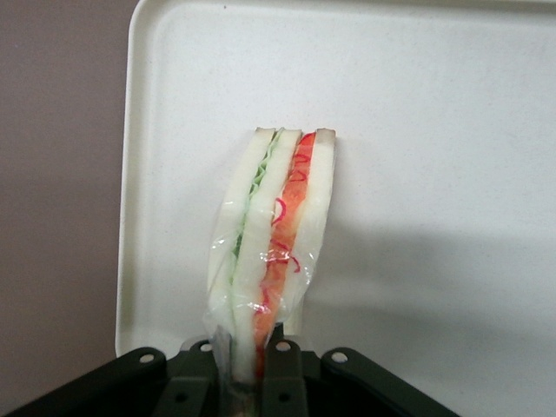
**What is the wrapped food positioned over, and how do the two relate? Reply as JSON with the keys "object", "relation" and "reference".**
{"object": "sandwich", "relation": "on", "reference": "white tray"}

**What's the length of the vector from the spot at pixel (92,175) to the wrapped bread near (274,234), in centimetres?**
They're about 15.0 cm apart.

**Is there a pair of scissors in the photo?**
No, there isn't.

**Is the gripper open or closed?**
The gripper is mostly closed, with its fingers around the end of the wrapped item.

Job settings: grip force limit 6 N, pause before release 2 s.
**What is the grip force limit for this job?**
The grip force limit is 6 N.

